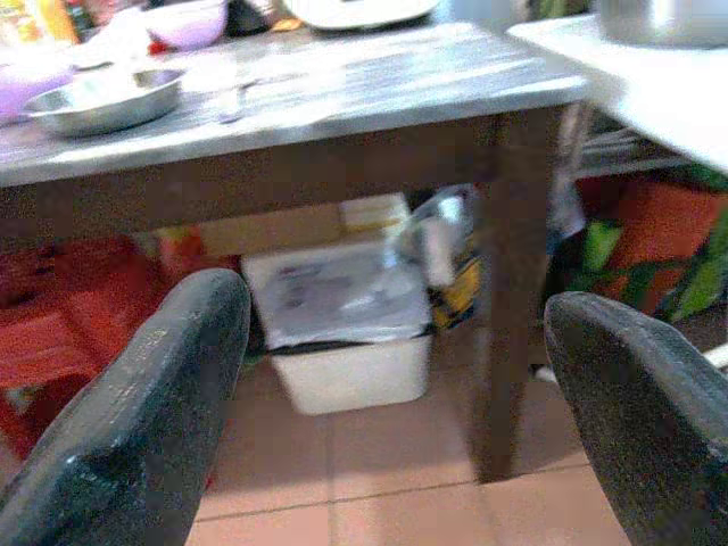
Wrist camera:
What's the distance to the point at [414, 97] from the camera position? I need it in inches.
16.4 in
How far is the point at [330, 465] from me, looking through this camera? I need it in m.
0.927 m
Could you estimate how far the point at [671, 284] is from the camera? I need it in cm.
96.8 cm
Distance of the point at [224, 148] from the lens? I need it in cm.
39.9 cm
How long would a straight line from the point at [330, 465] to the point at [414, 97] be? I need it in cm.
75.7 cm
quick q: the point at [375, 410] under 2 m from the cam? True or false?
true
